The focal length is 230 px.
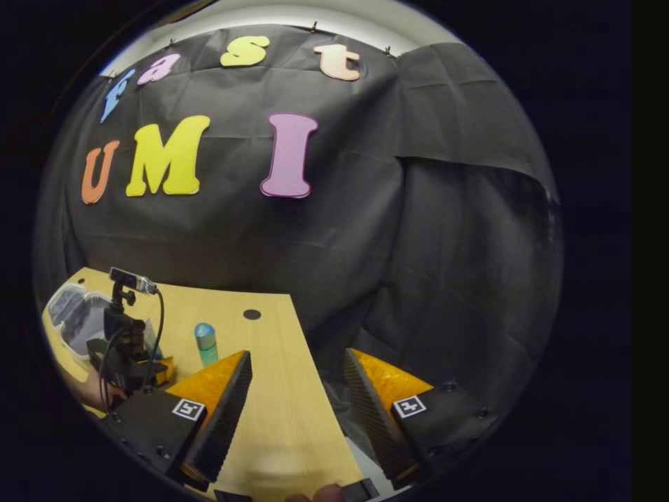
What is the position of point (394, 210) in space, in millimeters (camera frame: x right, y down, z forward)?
(247, -185, 895)

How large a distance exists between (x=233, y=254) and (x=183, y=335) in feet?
1.210

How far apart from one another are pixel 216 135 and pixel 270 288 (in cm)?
66.8

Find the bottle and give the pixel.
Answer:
(205, 344)

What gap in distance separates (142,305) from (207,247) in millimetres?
331

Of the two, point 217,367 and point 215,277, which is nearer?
point 217,367

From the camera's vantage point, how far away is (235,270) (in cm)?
76.2

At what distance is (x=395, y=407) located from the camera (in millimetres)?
67

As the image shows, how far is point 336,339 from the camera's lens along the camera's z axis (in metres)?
1.002

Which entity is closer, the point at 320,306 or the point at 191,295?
the point at 191,295

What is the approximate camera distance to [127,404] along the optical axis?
38 millimetres

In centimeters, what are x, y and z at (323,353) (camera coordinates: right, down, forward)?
(-3.5, 56.2, 101.2)

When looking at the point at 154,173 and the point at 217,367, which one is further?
the point at 154,173

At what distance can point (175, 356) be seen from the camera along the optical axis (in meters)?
0.383

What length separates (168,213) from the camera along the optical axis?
63.1 cm

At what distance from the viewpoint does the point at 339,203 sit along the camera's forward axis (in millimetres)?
821

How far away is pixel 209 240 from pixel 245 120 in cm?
49.5

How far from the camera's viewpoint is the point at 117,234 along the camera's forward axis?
57.5 centimetres
